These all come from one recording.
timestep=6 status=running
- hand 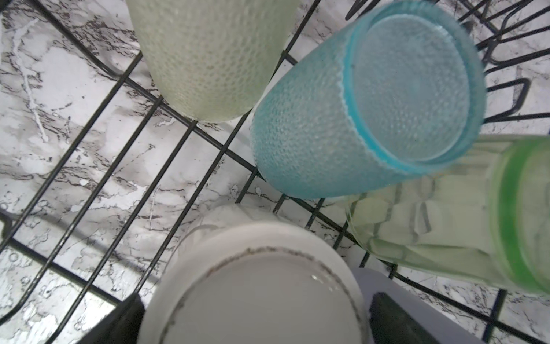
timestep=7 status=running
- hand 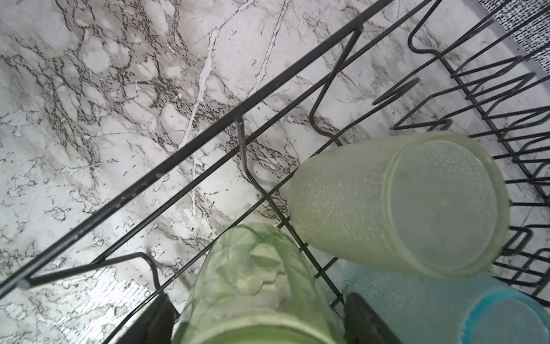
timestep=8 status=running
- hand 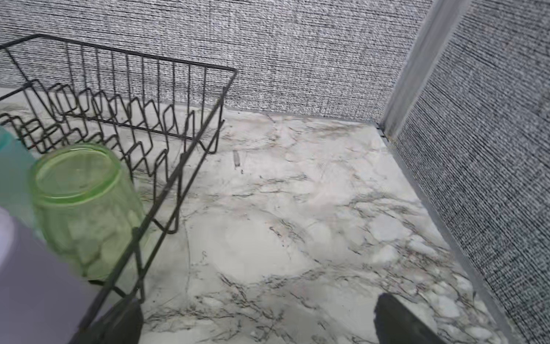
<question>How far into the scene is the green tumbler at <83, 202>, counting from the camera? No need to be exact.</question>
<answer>About 16 cm</answer>
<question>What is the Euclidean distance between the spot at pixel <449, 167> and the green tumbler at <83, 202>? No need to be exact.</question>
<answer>About 51 cm</answer>
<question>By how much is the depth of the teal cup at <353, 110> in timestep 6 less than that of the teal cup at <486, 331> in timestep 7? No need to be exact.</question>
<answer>5 cm</answer>
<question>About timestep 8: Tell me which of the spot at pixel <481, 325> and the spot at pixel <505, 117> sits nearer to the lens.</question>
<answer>The spot at pixel <481, 325></answer>
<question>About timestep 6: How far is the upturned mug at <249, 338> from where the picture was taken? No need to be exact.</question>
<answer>About 8 cm</answer>
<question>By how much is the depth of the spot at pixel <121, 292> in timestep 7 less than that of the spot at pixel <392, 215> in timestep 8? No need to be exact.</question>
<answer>17 cm</answer>
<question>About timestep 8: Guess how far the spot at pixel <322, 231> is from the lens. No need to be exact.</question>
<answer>About 33 cm</answer>
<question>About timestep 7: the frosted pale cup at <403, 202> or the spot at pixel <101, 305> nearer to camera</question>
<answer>The frosted pale cup at <403, 202></answer>
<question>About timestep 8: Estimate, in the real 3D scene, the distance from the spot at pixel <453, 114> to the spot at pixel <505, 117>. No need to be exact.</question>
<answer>About 9 cm</answer>
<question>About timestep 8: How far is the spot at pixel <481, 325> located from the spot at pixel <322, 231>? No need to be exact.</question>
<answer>About 18 cm</answer>
